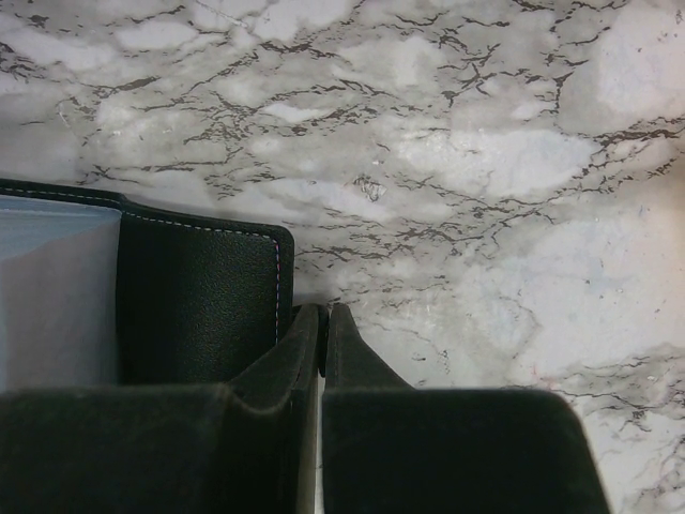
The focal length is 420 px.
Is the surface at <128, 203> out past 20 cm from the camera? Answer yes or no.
no
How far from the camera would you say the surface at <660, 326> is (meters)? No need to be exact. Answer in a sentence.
The camera is separated from the surface at <660, 326> by 0.18 m.
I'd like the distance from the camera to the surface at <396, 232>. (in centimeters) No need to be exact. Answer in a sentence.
Measured from the camera, the surface at <396, 232> is 16 cm away.
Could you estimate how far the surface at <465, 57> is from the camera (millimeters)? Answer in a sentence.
The range from the camera to the surface at <465, 57> is 146 mm.
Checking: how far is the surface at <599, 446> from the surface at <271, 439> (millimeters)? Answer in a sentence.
The direct distance between the surface at <599, 446> and the surface at <271, 439> works out to 200 mm.
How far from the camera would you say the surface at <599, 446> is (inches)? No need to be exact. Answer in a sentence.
Looking through the camera, the surface at <599, 446> is about 7 in away.
